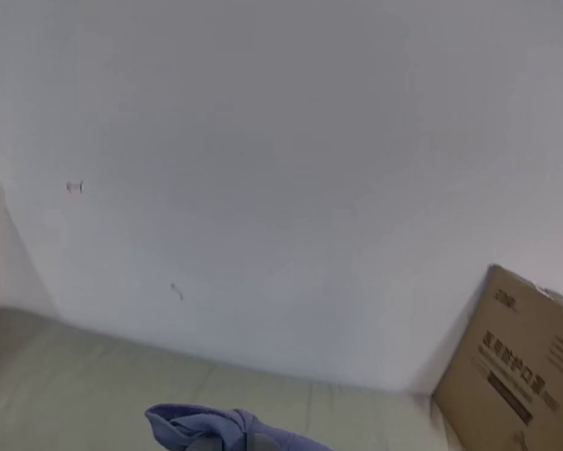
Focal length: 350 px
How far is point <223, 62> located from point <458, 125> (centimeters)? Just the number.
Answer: 64.7
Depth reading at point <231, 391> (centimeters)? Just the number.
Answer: 79.5
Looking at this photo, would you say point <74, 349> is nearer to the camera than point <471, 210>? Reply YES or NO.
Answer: YES
